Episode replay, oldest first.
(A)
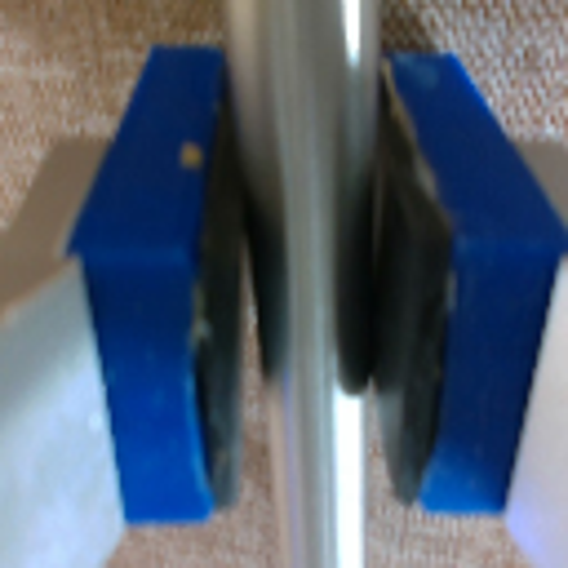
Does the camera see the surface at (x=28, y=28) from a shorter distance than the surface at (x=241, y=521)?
Yes
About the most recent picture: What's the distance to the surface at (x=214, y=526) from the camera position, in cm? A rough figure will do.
About 19cm
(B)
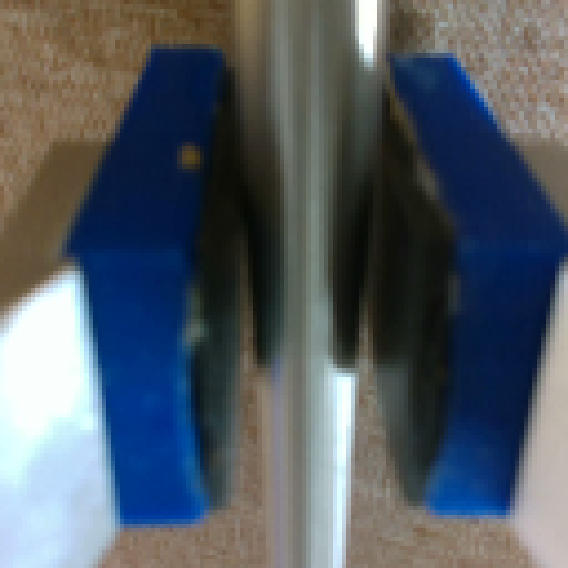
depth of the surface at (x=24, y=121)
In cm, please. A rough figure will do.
About 28cm
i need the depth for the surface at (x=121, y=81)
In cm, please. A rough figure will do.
About 27cm
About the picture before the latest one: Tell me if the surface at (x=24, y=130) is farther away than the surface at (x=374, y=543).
No
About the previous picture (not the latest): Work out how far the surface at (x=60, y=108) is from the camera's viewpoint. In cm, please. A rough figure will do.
About 13cm
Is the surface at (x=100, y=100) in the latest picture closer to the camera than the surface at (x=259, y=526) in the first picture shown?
No
